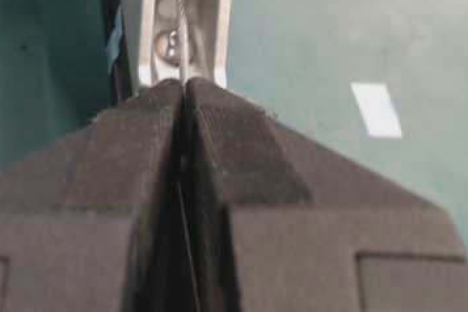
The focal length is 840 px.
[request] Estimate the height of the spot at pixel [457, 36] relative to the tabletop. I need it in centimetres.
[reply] 0.0
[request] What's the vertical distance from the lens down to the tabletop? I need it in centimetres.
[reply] 17.5
